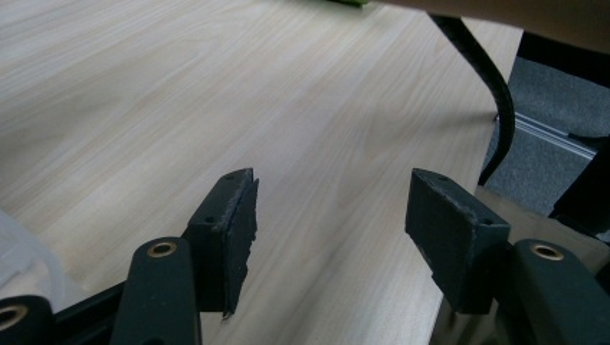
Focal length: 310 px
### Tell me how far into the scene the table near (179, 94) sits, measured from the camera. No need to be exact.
222 mm

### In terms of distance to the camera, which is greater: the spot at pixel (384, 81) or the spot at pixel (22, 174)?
The spot at pixel (384, 81)

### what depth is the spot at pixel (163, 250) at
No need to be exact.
68 mm

